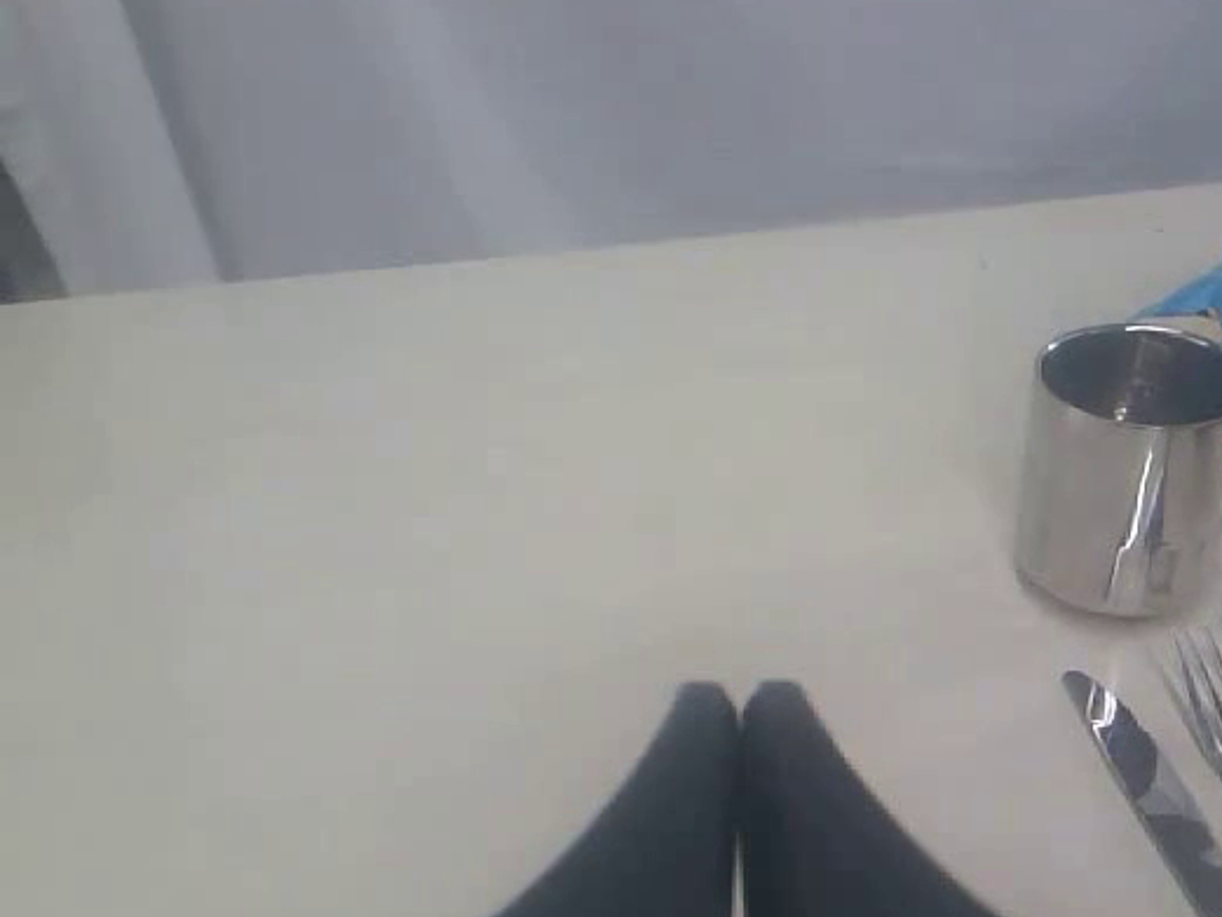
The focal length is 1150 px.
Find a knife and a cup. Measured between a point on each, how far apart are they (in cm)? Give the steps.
Knife: at (1143, 772), depth ≈ 33.3 cm
Cup: at (1134, 472), depth ≈ 34.9 cm
Gap across the image ≈ 8.6 cm
Depth gap = 34.9 - 33.3 = 1.6 cm
Total distance = √(gap across the image² + depth gap²) = √(8.6² + 1.6²) = 8.7 cm
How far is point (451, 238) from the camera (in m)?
0.908
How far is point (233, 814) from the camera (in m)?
0.332
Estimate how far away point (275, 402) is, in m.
0.528
